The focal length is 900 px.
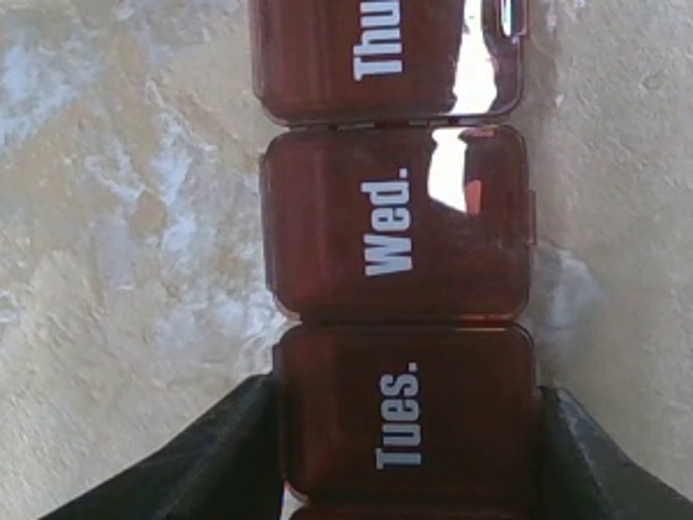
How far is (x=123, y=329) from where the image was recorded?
17.0cm

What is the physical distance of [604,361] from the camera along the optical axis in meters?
0.15

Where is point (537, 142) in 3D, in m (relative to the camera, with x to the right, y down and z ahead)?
(0.031, -0.019, 0.145)

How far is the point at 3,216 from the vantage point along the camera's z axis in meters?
0.17

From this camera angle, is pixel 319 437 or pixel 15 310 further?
pixel 15 310

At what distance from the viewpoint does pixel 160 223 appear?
0.17 m

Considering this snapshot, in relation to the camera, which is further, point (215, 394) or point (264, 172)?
point (215, 394)

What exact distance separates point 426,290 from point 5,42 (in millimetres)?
93

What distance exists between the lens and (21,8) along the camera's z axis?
167 millimetres

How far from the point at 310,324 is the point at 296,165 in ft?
0.08

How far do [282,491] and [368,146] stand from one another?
5.4 centimetres

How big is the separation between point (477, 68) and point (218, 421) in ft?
0.19

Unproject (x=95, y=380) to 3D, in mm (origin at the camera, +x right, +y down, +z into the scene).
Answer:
(-46, 22, 173)

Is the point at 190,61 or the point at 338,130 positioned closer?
the point at 338,130

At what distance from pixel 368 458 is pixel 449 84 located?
55 mm

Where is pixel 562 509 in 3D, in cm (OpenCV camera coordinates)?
(2.6, 3.0, 10.5)

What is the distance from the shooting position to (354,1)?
0.412ft

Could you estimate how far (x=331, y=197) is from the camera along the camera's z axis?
13.1 centimetres

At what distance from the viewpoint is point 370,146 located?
0.13 metres

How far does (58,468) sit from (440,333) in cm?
8.8

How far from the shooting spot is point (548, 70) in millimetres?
143
